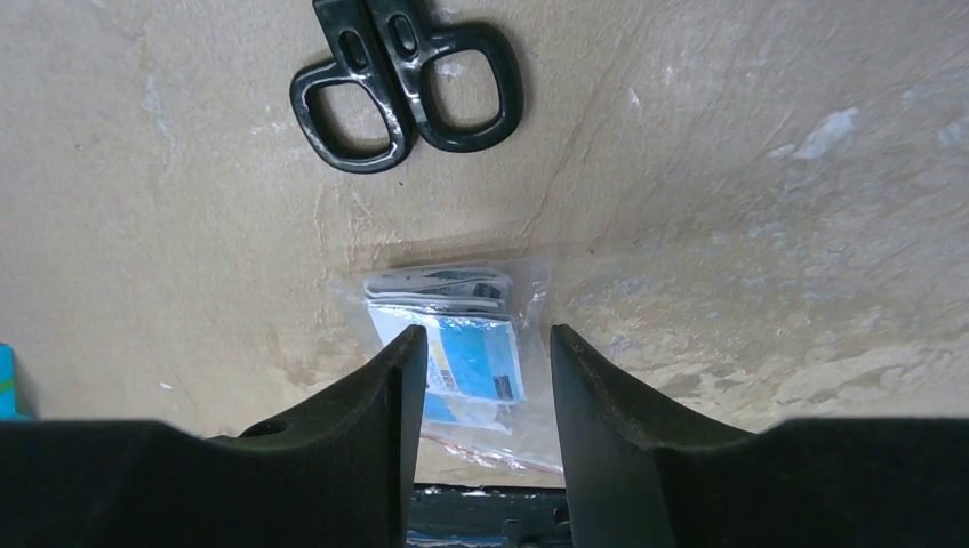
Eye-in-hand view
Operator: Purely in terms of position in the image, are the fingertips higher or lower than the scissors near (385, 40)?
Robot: lower
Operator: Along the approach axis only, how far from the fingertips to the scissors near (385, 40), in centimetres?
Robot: 3.9cm
